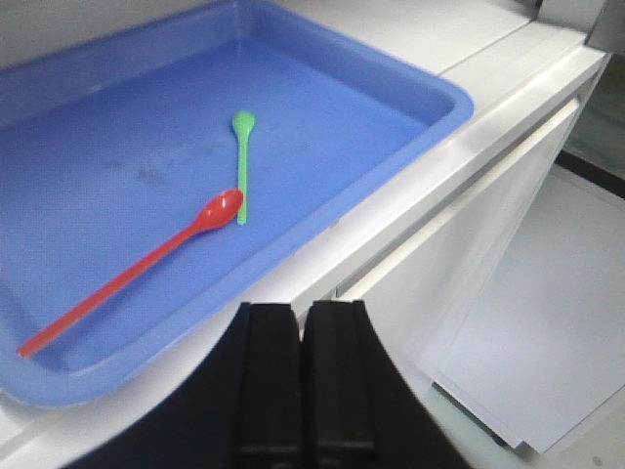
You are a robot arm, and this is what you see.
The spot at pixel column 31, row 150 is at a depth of 0.332 meters.
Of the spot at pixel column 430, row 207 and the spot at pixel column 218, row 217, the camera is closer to the spot at pixel column 218, row 217.
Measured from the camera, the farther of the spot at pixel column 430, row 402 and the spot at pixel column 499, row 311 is the spot at pixel column 430, row 402.
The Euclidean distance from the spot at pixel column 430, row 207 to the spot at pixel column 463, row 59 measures 0.187 meters.
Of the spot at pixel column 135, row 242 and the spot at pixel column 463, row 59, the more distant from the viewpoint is the spot at pixel column 463, row 59.
